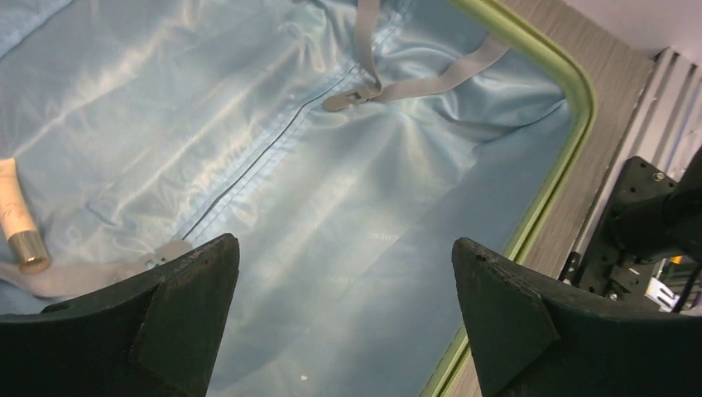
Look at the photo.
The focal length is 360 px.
The correct sideways move for the gripper to avoid the grey strap @ (x=71, y=280) is to the right.
As the camera sees it, getting the tube @ (x=18, y=225) to the grey strap @ (x=71, y=280) takes a move of 37 mm right, 43 mm down and 4 mm forward.
